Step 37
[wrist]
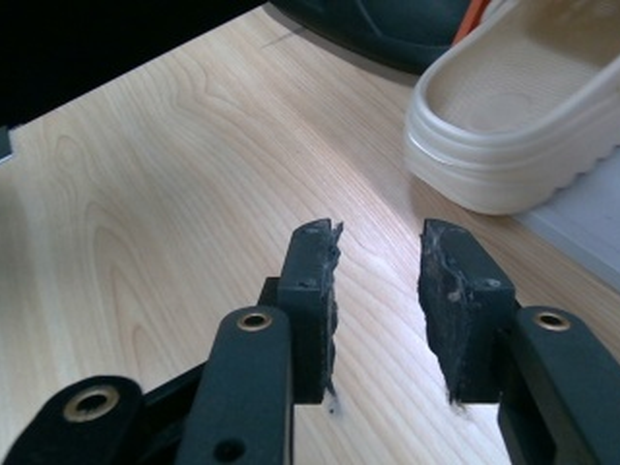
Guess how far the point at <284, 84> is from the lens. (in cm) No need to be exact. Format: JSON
{"answer_cm": 34}
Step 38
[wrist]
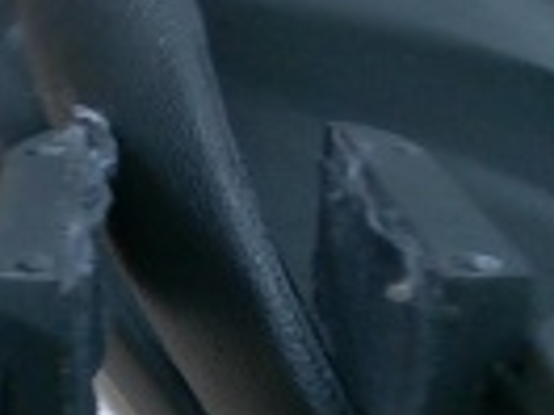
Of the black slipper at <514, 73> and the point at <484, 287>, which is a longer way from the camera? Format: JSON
{"answer": "black slipper at <514, 73>"}
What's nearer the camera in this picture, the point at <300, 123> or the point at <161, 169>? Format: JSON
{"answer": "point at <161, 169>"}
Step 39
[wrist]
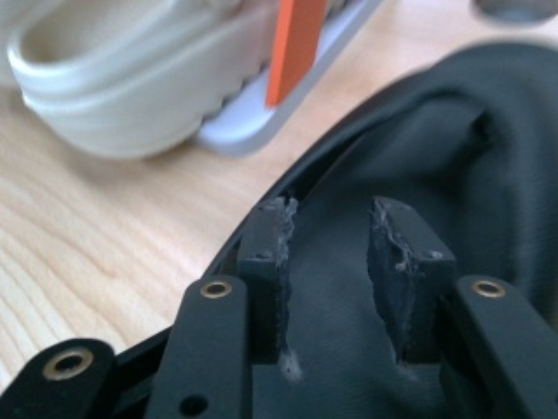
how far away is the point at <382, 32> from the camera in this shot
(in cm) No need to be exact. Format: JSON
{"answer_cm": 23}
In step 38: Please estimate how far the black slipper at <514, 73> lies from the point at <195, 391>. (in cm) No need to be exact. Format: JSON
{"answer_cm": 10}
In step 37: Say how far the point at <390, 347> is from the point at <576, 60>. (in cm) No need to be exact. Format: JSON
{"answer_cm": 19}
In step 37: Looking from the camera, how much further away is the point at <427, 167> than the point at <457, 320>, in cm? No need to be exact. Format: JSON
{"answer_cm": 13}
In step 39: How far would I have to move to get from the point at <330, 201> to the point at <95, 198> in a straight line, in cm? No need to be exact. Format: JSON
{"answer_cm": 13}
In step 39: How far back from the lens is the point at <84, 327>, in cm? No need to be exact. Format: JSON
{"answer_cm": 17}
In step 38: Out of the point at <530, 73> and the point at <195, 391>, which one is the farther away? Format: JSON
{"answer": "point at <530, 73>"}
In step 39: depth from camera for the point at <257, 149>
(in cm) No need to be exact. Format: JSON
{"answer_cm": 20}
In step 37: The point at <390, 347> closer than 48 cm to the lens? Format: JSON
{"answer": true}
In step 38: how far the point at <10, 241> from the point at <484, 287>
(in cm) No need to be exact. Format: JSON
{"answer_cm": 4}
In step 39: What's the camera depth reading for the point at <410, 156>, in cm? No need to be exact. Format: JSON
{"answer_cm": 17}
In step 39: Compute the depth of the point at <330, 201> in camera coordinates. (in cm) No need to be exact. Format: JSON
{"answer_cm": 17}
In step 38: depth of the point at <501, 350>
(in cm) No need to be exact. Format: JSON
{"answer_cm": 8}
